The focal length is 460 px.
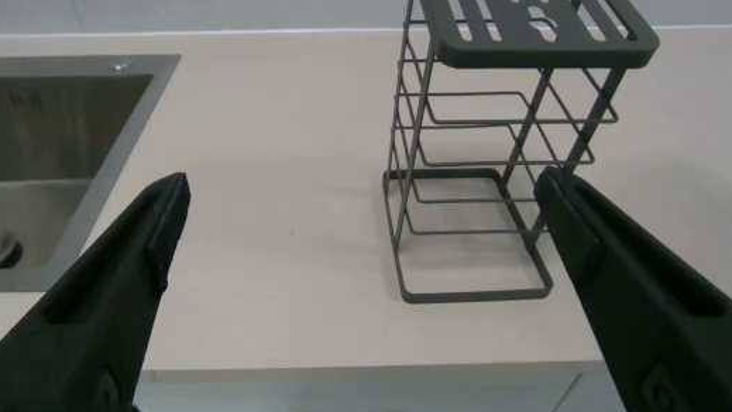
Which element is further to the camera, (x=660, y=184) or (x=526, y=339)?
(x=660, y=184)

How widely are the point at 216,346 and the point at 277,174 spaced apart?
0.191 metres

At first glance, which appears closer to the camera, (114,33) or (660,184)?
(660,184)

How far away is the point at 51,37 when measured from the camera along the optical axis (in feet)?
2.194

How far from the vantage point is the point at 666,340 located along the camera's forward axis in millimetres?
83

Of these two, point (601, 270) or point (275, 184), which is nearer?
point (601, 270)

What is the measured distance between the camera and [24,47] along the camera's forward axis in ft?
2.111

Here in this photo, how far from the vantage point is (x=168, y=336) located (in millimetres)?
316

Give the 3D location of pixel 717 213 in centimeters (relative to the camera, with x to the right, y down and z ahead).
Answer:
(32.1, 0.7, 44.7)

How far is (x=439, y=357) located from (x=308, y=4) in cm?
58.2

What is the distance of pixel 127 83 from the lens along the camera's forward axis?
0.588m

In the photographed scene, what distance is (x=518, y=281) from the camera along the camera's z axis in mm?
370

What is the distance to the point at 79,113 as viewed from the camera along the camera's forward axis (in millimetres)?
603

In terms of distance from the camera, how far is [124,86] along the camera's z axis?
1.935 ft

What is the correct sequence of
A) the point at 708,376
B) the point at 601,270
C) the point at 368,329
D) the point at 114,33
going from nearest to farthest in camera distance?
the point at 708,376
the point at 601,270
the point at 368,329
the point at 114,33

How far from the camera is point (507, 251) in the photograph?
392 millimetres

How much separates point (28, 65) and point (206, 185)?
38.5 cm

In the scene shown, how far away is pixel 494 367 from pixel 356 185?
0.673ft

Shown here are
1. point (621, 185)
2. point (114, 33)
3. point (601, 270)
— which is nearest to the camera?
point (601, 270)

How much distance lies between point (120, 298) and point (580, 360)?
0.322 m

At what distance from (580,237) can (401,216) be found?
24.5 centimetres

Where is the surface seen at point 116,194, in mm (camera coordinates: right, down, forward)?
(-236, -11, 420)

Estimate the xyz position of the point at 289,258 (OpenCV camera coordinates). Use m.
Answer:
(-0.063, 0.043, 0.374)
